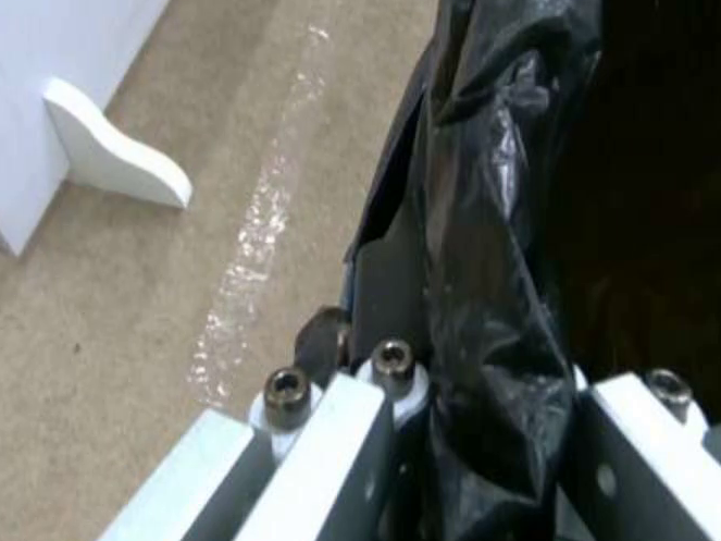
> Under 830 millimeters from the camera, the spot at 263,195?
Yes.
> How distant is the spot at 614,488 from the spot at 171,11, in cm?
82 centimeters.
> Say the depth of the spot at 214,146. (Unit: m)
0.68 meters.
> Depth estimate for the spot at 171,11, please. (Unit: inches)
30 inches.
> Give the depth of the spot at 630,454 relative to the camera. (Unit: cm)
8 centimeters.
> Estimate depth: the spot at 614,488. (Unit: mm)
82 millimeters.
